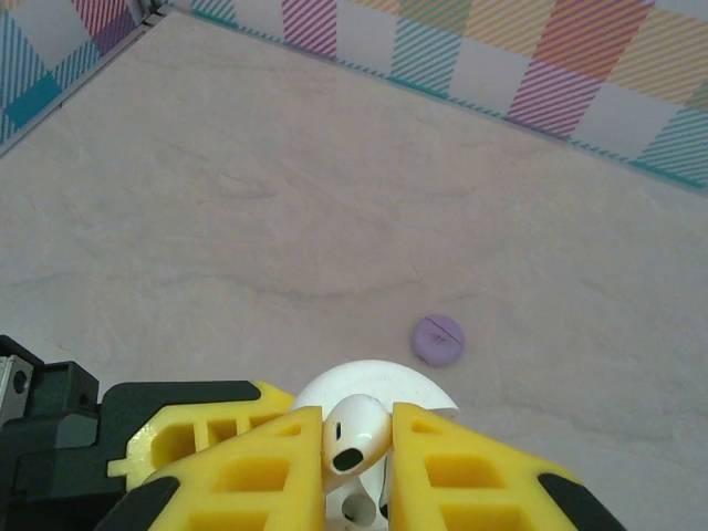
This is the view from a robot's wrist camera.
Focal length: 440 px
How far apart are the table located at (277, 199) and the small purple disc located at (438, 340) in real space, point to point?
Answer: 245 mm
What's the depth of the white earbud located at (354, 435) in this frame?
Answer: 80 mm
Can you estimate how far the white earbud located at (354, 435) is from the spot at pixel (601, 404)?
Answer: 417 mm
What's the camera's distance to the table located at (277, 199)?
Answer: 510 mm
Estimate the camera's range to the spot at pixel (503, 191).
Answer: 524 mm
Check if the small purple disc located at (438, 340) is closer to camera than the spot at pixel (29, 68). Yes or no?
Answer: yes
